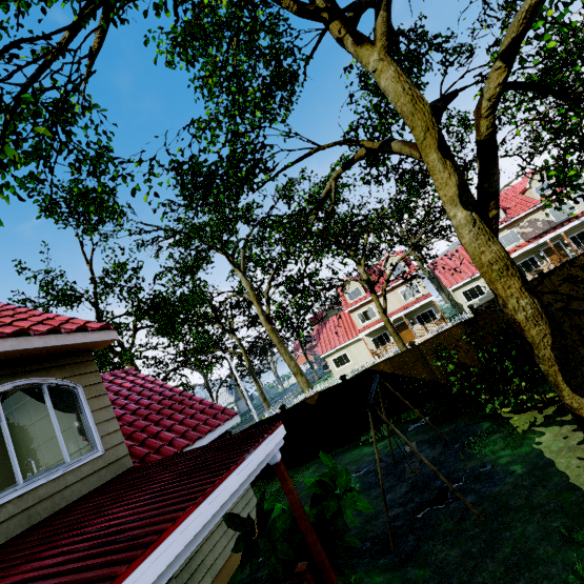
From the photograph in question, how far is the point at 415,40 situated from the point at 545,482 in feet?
39.2

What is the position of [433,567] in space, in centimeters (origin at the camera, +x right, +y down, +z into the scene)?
(230, 450, 570)

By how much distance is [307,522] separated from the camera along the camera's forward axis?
5296mm

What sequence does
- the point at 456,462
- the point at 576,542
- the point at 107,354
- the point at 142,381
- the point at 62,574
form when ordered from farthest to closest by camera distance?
the point at 107,354, the point at 142,381, the point at 456,462, the point at 576,542, the point at 62,574

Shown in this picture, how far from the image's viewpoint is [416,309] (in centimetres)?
3473

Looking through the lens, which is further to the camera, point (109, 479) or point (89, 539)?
point (109, 479)

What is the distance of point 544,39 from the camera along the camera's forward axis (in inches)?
269

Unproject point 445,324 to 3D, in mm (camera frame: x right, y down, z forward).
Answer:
(13795, 2894, 30757)

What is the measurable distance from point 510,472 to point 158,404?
9449 mm

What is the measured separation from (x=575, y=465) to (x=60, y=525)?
27.1 feet

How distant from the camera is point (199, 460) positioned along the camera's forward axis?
5.04 meters

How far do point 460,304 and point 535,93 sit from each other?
32.5m

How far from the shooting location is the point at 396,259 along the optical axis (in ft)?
116

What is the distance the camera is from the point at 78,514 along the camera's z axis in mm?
4551

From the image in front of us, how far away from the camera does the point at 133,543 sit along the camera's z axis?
287 centimetres

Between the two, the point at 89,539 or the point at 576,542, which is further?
the point at 576,542

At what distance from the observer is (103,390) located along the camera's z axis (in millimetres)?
6739

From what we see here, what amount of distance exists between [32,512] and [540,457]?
9001mm

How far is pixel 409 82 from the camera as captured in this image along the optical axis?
444 centimetres

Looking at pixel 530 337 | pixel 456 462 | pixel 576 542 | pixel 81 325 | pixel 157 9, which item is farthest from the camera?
pixel 456 462

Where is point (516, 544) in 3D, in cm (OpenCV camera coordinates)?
(341, 384, 533)

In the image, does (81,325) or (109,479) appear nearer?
(109,479)

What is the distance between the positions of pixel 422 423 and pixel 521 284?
9453 millimetres
